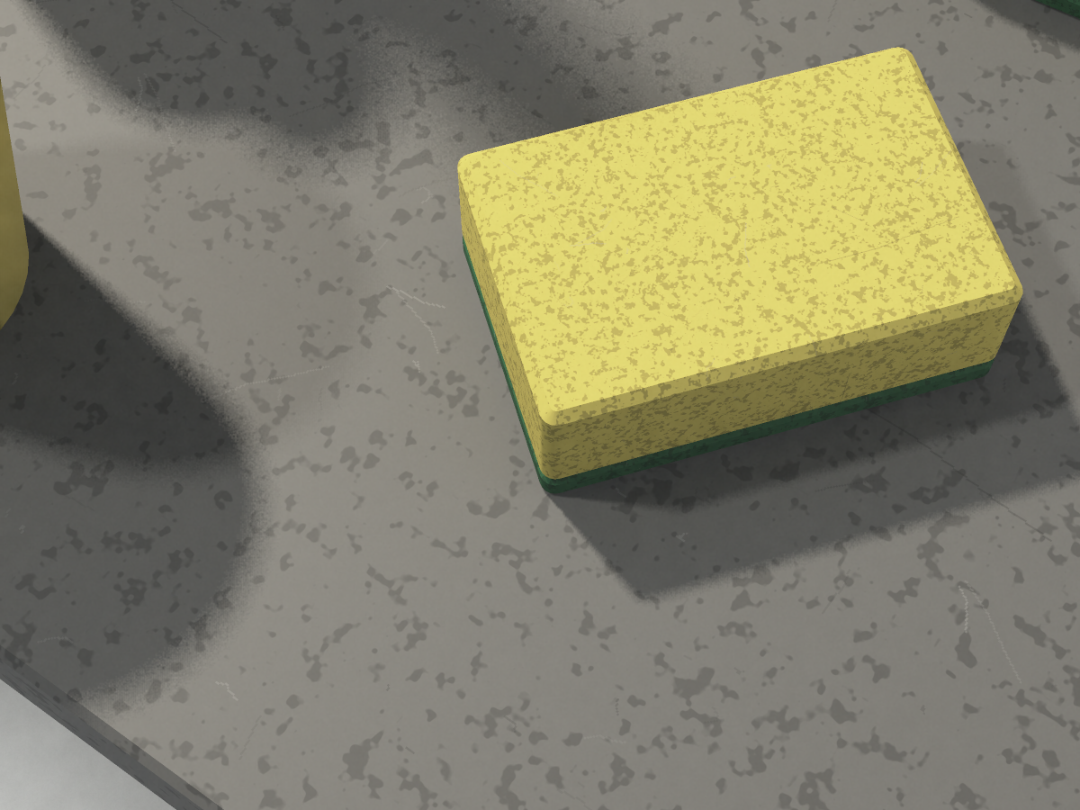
From the camera's point of view, is the sponge seen at column 733, row 267 more than 16cm away? True or false? True
At what distance from the camera does the surface at column 620, row 175 appear, in centimetres? Digits only. 39
Can you measure the surface at column 707, row 119 to the sponge seen at column 733, row 267, in centimetres? Digits only. 3
Length of the straight line joining the surface at column 606, row 4 and the surface at column 757, row 424, in centimetres? Digits only. 11
Please determine how far apart the surface at column 708, row 502 and the surface at column 563, row 331 are. Give it in centimetres. Digits only. 5
What is the distance between the camera and the surface at column 717, row 627, in centimetres? Digits only. 38
